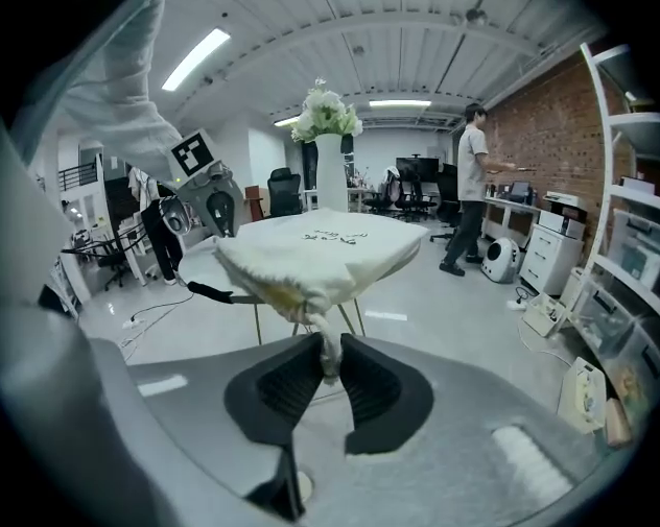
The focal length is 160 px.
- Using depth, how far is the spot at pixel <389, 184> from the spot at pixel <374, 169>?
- Just about 2.00 m.
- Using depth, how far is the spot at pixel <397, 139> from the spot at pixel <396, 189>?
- Just about 2.38 m.
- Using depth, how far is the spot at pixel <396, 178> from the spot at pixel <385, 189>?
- Just about 0.32 m.
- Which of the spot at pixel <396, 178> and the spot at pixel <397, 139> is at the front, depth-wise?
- Pretty sure it's the spot at pixel <396, 178>.
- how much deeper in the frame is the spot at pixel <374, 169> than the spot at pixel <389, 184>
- Roughly 1.49 m.
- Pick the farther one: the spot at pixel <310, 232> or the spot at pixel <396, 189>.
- The farther one is the spot at pixel <396, 189>.
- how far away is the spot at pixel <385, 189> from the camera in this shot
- I'd estimate 2.93 m.
